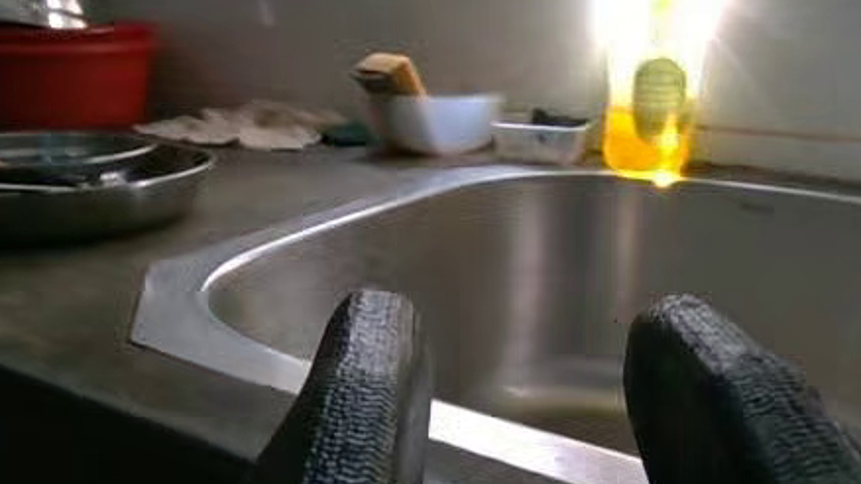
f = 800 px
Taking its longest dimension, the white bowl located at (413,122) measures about 11 centimeters.
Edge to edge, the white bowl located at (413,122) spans 5 centimeters.
